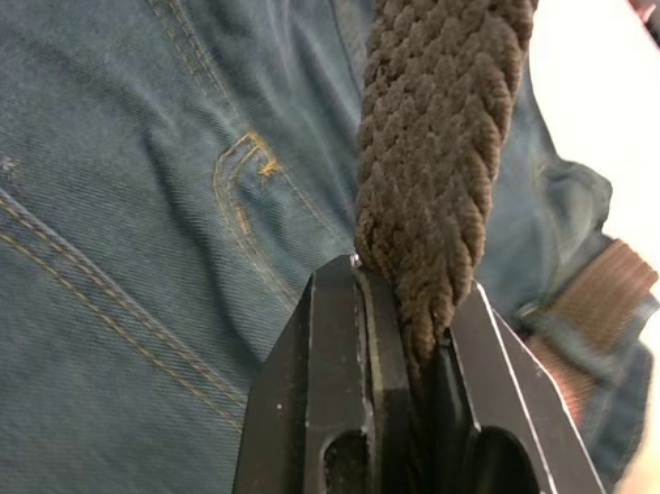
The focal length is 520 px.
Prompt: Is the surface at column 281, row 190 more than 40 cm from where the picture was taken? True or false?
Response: false

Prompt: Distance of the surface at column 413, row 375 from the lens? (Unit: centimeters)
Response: roughly 6.4 cm

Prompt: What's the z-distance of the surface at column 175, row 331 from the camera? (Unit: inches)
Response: roughly 6.6 in

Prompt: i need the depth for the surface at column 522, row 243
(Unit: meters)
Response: roughly 0.275 m

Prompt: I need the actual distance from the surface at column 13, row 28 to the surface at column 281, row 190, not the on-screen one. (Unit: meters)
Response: roughly 0.104 m

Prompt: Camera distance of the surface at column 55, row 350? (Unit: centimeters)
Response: roughly 14.7 cm

